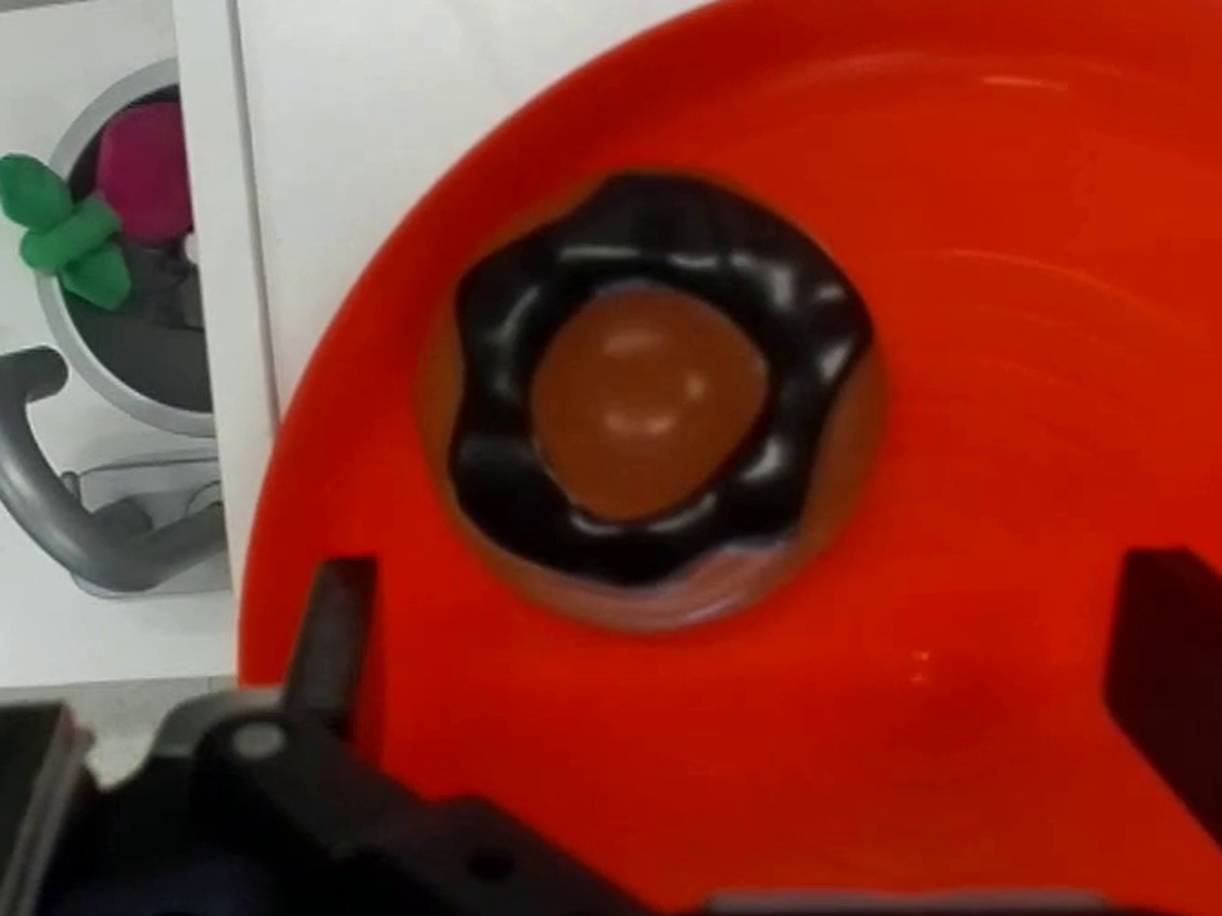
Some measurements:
> How wide does the hand have to open to take the donut at (649, 402)?
I'd put it at 5.6 centimeters.
> How far is the orange plate at (1208, 387) from me, looking through this camera?
The camera is 17.8 centimeters from the orange plate at (1208, 387).
> What's the camera's distance to the donut at (649, 402)?
16.7 centimeters from the camera.
